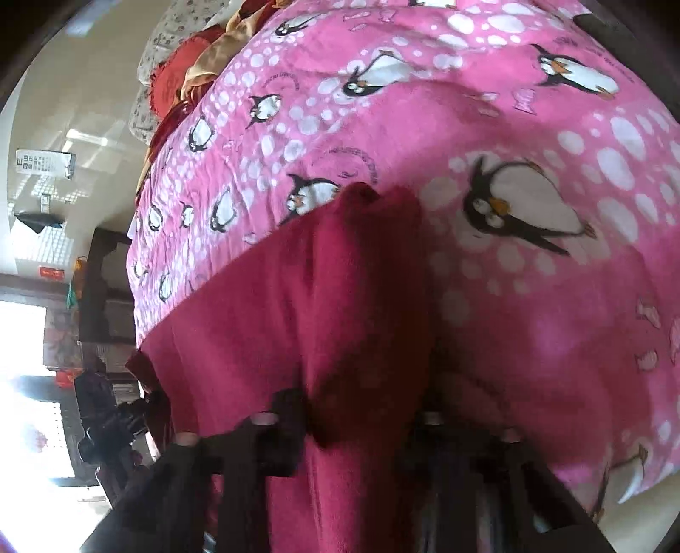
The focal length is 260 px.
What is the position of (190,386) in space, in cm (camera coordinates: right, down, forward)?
(-12.6, 7.1, 18.4)

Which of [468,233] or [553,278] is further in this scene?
[468,233]

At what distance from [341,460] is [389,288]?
63 millimetres

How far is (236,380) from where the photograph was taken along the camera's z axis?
0.472 ft

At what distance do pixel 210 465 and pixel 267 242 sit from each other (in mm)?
111

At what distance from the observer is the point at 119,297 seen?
170.5cm

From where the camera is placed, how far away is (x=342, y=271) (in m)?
0.088

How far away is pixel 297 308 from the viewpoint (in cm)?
12.2

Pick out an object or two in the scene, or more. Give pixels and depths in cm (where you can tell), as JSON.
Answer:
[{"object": "pink blanket", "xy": [531, 127], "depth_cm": 8.0}, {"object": "dark shelf", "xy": [98, 297]}]

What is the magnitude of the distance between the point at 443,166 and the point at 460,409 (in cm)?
10.1

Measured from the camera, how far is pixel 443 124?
0.100 meters

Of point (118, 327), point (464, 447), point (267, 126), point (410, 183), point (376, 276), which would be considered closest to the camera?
point (464, 447)

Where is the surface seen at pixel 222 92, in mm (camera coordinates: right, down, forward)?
(-140, -245, 208)

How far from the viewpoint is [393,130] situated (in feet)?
0.387

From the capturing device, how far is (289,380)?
124 mm

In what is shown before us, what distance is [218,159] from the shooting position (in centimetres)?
24.0

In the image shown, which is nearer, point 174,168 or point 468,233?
point 468,233

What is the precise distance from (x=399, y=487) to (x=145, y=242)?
537 millimetres
